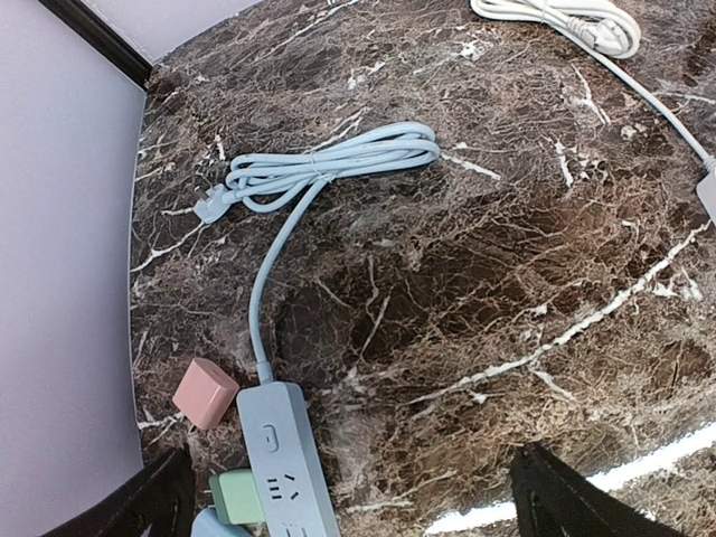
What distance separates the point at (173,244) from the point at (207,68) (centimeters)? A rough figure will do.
24 cm
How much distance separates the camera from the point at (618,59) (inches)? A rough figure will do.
10 in
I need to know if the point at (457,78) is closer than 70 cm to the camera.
yep
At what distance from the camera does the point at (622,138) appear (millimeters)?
241 mm
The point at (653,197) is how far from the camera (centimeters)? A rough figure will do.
22 cm
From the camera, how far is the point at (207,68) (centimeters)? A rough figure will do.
42 cm
